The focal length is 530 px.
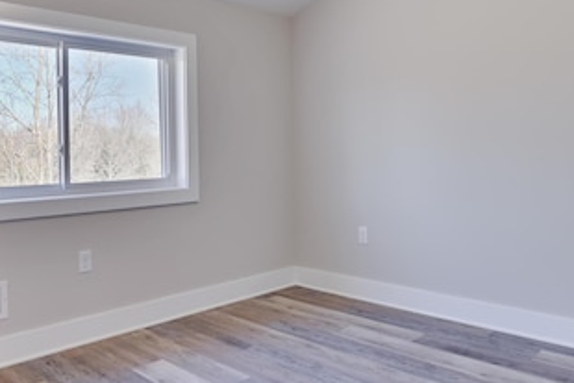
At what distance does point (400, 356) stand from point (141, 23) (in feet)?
7.64

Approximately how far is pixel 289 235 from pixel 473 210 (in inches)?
57.3

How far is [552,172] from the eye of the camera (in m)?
2.80

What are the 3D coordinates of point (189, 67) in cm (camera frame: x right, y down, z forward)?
(-62, -79, 333)

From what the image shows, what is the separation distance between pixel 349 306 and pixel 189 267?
1.06m

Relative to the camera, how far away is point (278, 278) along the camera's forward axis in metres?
3.99

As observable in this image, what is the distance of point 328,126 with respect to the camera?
149 inches

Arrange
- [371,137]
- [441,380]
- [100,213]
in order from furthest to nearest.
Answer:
[371,137], [100,213], [441,380]

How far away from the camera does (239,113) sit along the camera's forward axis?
366cm

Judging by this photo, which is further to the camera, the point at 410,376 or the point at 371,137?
the point at 371,137

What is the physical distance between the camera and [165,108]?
3359 millimetres

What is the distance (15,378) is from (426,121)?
2.59m

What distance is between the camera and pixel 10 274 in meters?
2.65

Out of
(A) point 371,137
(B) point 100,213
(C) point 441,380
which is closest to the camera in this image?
(C) point 441,380

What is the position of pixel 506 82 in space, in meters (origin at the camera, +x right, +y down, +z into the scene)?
(1.21, -0.61, 2.92)

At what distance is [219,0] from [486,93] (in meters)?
1.79

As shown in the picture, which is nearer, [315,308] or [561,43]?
[561,43]

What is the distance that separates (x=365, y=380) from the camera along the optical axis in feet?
8.04

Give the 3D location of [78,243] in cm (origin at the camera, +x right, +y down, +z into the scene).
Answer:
(-113, 28, 290)

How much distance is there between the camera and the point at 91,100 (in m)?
3.02

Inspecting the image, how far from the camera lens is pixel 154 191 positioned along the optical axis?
3209mm

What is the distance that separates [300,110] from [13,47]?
198 centimetres
